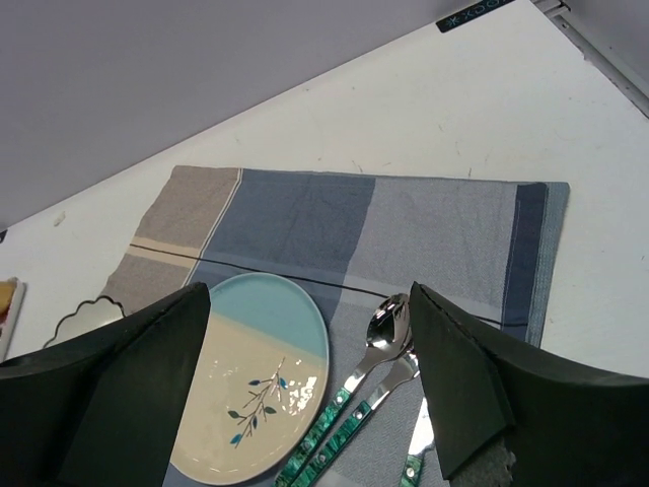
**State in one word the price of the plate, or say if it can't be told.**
Unknown

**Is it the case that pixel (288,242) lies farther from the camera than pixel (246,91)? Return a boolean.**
False

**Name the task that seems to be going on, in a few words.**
Setting a table

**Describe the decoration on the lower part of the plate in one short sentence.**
It has a thin branch with small blue-green leaves.

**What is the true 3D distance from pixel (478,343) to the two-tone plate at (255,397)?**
33.1cm.

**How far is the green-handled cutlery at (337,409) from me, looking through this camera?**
34.1cm.

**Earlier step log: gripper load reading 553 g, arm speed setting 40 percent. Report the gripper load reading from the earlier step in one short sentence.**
The gripper load reading was 553 g.

